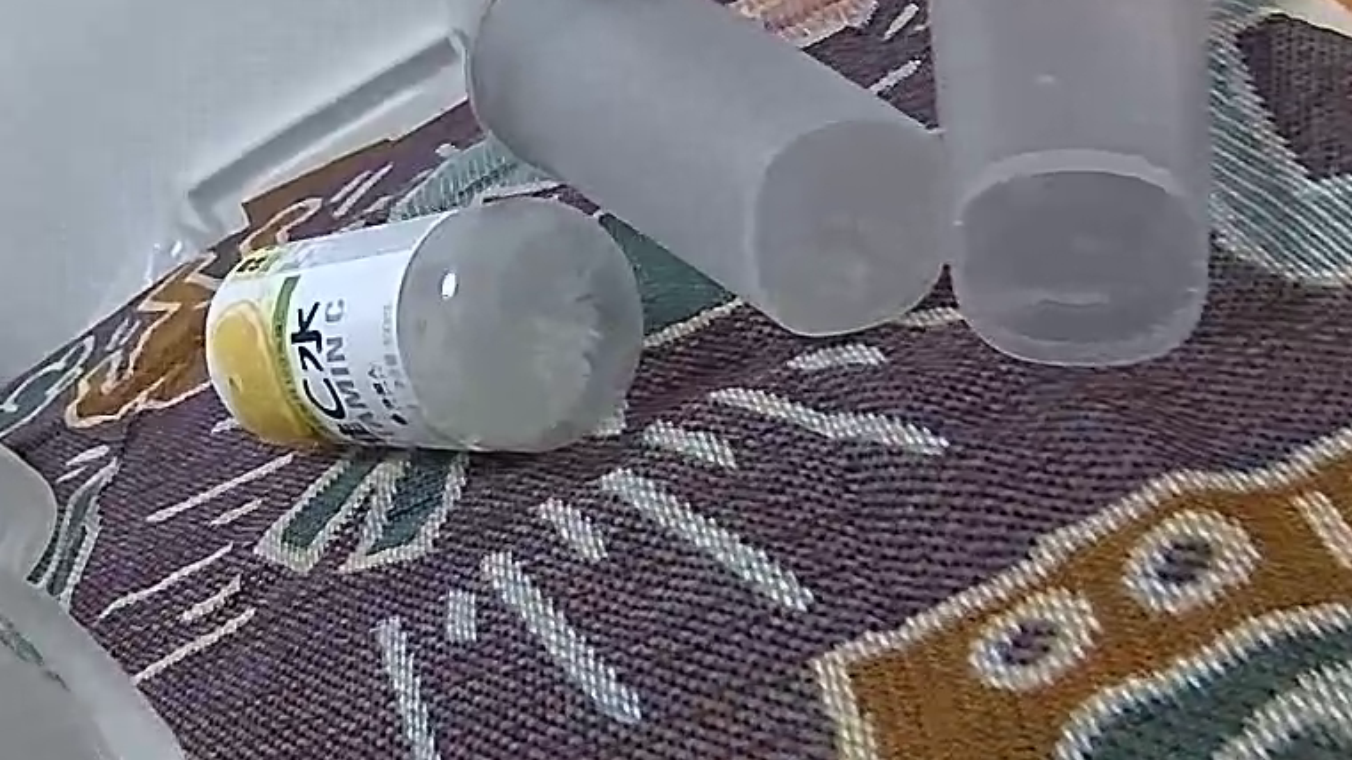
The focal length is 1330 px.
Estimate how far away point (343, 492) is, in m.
0.373
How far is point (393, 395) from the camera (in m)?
0.320
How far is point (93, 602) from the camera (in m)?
0.411
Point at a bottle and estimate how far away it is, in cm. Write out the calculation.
Pixel: (493, 324)
Edges: (424, 217), (424, 446)
Apparent span = 446 - 217 = 229 px
Actual span ~ 5.6 cm
Distance from the camera = focal length * actual span / apparent span = 1330 * 5.6 / 229 = 32.5 cm
